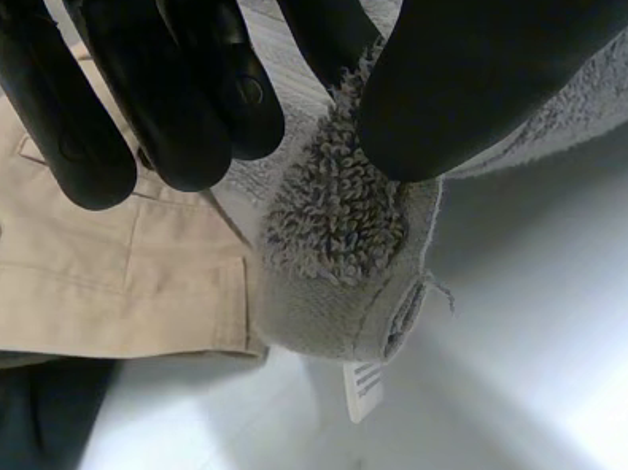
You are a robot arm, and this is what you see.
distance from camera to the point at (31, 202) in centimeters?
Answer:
29.1 cm
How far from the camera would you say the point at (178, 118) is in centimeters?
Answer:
11.6 cm
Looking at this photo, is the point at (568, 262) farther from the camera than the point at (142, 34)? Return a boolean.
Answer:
True
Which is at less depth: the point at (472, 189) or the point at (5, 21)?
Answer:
The point at (5, 21)
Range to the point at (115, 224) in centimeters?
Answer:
31.1 cm
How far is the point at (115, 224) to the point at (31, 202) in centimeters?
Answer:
4.2 cm
